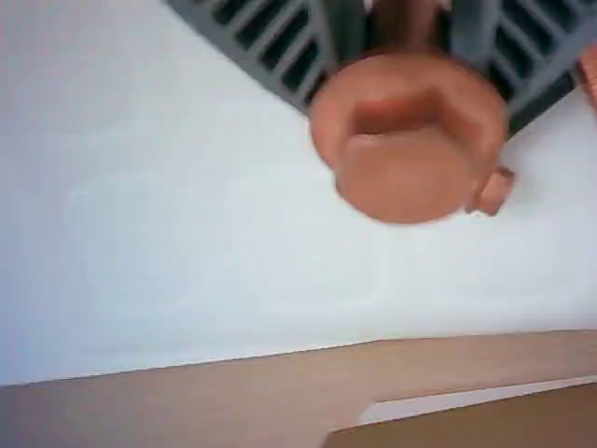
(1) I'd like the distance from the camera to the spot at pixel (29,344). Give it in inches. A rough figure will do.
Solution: 9 in
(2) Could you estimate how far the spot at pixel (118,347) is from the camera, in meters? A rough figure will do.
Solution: 0.23 m
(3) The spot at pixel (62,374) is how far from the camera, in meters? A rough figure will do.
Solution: 0.22 m
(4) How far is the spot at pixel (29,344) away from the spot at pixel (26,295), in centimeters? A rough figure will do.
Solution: 3 cm
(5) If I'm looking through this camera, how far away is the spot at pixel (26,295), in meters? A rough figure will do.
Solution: 0.24 m
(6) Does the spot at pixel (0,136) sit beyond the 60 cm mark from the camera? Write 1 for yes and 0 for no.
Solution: 0
